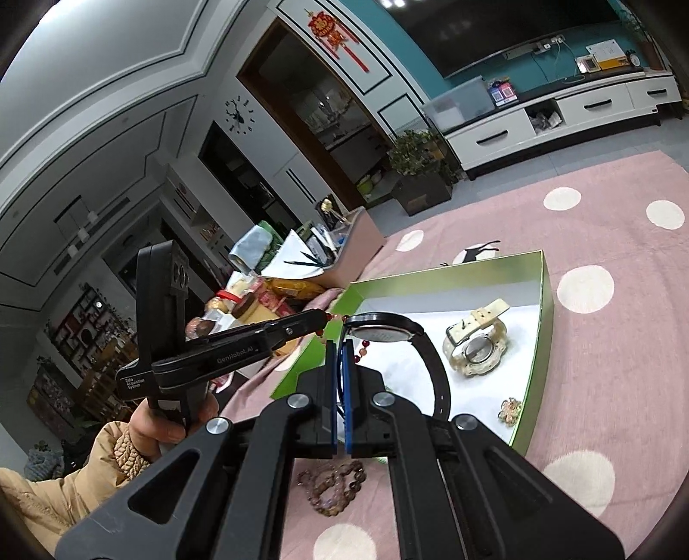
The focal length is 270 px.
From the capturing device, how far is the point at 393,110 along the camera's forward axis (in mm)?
1767

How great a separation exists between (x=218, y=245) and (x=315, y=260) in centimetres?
405.2

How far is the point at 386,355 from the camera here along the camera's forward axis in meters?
0.335

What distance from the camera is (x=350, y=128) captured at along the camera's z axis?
3738 millimetres

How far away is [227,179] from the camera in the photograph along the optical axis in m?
3.646

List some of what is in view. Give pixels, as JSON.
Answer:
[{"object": "black wristwatch", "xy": [383, 330]}]

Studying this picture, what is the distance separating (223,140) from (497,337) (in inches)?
162.60

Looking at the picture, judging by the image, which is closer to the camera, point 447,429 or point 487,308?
point 447,429

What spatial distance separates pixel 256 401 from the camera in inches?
17.59

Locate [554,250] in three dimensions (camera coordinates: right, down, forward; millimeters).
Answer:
(273, -37, 256)

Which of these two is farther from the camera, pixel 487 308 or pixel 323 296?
pixel 323 296

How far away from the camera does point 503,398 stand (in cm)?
18.7

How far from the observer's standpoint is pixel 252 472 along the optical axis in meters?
0.050

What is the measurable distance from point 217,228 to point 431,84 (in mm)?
3467

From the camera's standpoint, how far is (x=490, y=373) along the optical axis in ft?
0.709

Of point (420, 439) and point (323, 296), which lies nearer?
point (420, 439)

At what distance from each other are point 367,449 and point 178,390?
131 mm

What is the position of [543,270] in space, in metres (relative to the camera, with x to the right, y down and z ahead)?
(0.168, -0.008, 0.173)
